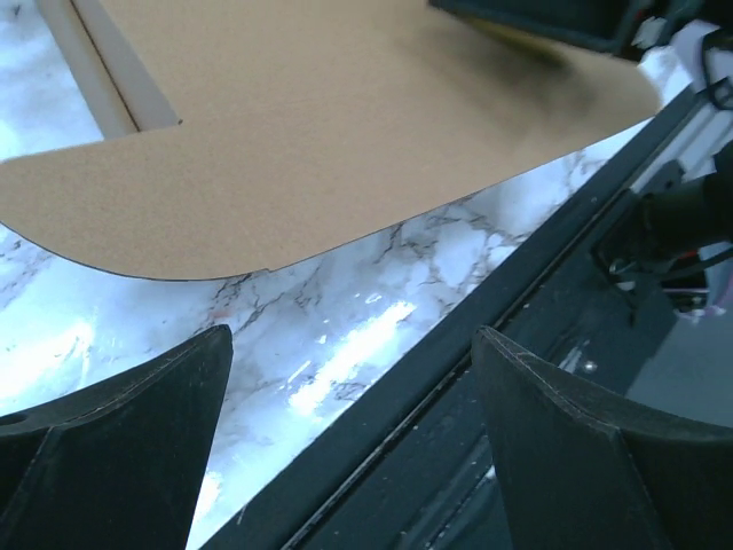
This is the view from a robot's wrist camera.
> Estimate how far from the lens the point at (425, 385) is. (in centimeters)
Roughly 30.2cm from the viewpoint.
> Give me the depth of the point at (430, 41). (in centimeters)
I'd estimate 21.9cm.
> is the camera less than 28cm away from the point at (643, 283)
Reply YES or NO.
NO
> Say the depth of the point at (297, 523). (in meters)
Roughly 0.248m.
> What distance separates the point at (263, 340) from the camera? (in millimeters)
About 260mm.
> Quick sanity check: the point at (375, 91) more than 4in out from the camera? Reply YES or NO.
YES
